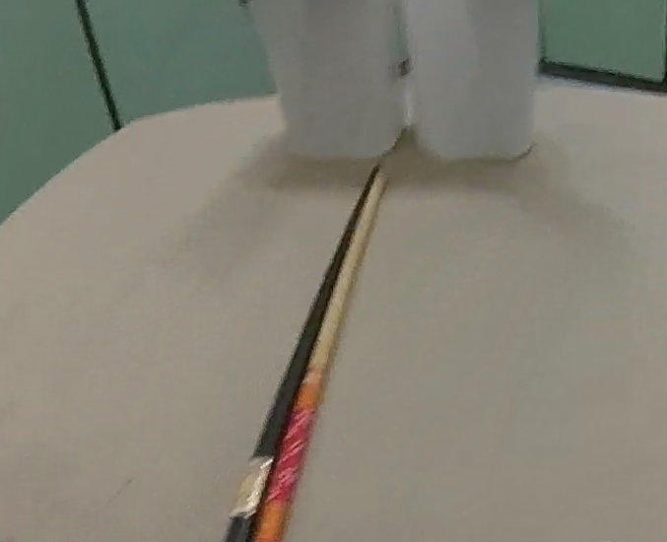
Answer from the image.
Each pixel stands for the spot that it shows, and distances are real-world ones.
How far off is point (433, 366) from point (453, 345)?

1.2 centimeters.

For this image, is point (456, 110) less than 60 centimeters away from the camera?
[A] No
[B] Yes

B

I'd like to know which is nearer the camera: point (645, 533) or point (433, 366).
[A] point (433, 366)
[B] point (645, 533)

B

